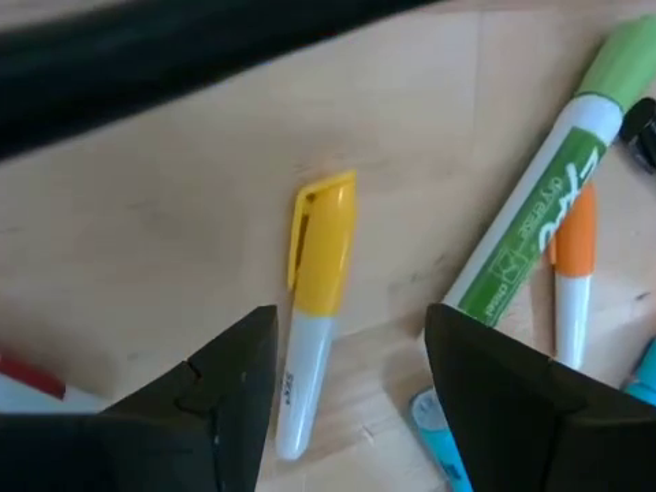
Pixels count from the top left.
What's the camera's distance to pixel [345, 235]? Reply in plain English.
The depth of pixel [345, 235] is 11.2cm.
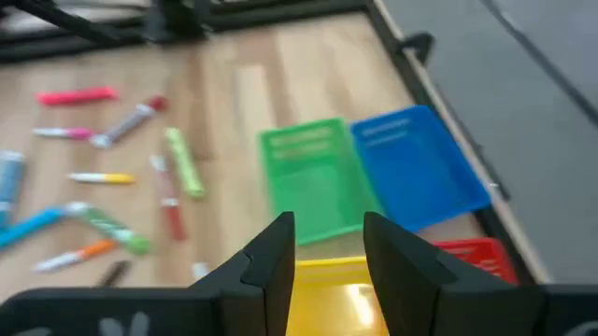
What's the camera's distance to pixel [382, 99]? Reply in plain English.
The depth of pixel [382, 99] is 48.8cm.
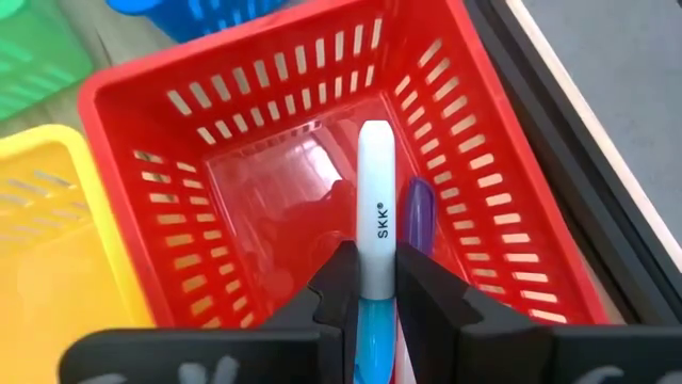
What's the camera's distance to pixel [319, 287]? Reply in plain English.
The depth of pixel [319, 287] is 7.4cm.
